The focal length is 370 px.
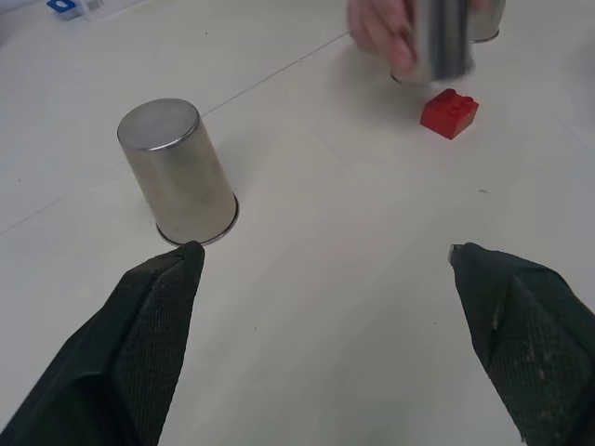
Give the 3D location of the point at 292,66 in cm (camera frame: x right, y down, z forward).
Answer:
(-0.5, -16.3, 37.6)

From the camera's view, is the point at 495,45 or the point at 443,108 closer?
the point at 443,108

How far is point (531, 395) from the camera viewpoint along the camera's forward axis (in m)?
0.07

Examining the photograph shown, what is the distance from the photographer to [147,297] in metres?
0.07

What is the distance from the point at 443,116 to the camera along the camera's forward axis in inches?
11.30

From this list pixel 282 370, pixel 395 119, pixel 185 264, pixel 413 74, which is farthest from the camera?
pixel 395 119

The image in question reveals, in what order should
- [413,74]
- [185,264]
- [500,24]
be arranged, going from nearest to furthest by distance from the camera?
[185,264]
[413,74]
[500,24]

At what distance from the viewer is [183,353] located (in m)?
0.09

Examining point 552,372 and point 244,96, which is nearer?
point 552,372

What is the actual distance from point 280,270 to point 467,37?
0.622ft

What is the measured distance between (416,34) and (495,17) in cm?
20.7

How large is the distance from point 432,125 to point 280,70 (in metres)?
0.17

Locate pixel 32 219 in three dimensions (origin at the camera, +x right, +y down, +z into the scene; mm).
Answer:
(-200, -4, 273)

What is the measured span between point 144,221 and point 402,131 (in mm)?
216

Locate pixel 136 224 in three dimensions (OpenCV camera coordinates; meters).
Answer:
(-0.117, 0.000, 0.264)

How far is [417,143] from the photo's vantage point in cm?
29.5

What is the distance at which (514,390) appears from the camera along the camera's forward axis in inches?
2.83

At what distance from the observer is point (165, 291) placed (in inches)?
2.92

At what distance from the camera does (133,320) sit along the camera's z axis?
0.06m

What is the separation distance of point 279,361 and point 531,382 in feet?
0.45

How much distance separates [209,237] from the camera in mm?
253

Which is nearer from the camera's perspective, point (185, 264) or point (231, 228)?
point (185, 264)

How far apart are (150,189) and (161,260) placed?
14.6 centimetres
